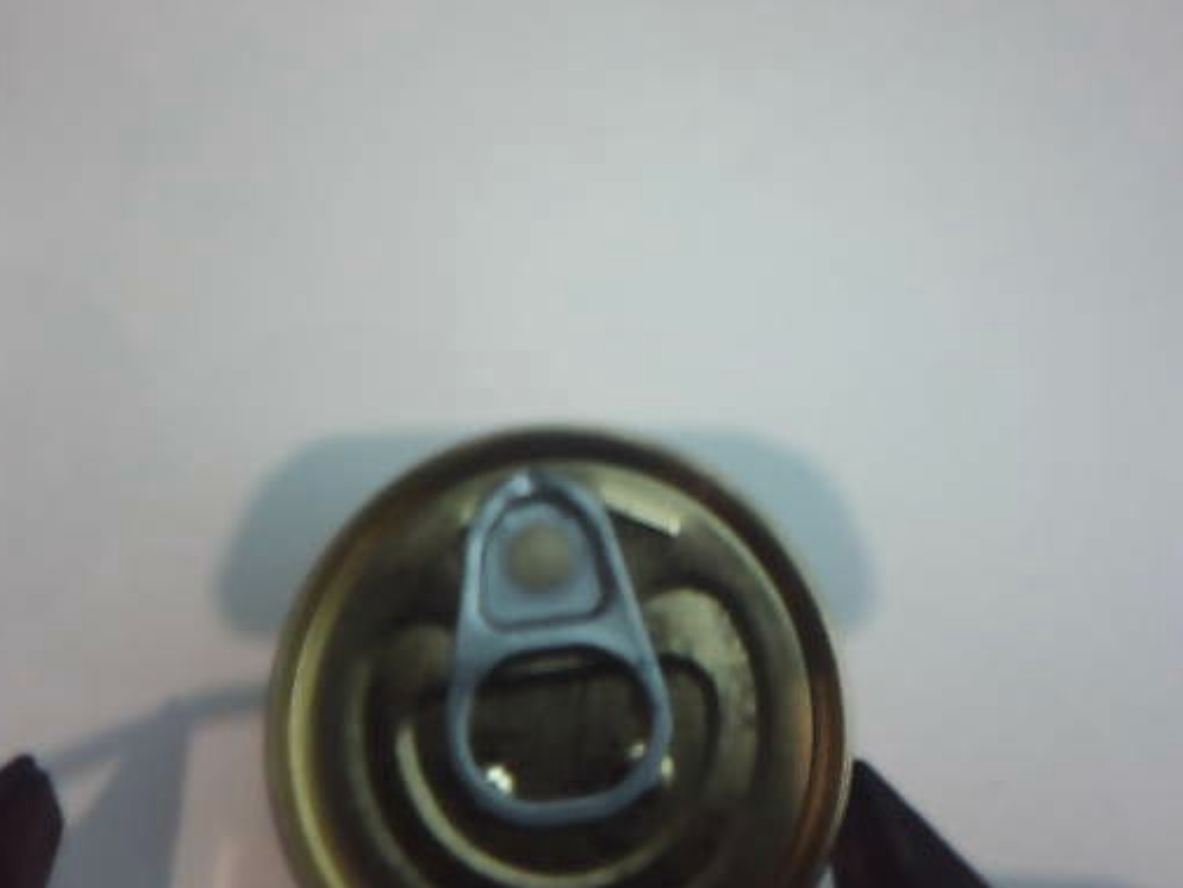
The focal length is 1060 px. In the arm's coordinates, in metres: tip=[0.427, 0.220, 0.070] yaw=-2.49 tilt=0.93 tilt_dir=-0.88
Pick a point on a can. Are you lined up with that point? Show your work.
Can: pixel (555, 709)
Spot straight below the gripper: (450, 798)
Error right in the image ≈ 0.009 m
Error up in the image ≈ 0.008 m
Image right, in the arm's axes = (cos(yaw), sin(yaw)) = (cos(-2.49), sin(-2.49)) = (-0.795, -0.606)
Image up, in the arm's axes = (-sin(yaw), cos(yaw)) = (0.606, -0.795)
Move = error right × image right + error up × image up = 0.009 × (-0.795, -0.606) + 0.008 × (0.606, -0.795) = (-0.002, -0.012) m
Goal = tip + move = (0.427, 0.220) + (-0.002, -0.012) = (0.425, 0.208) m
Distance to move = √((-0.002)² + (-0.012)²) = 0.012 m
Lined up (within 0.02 m)? 0.012 < 0.02, so yes
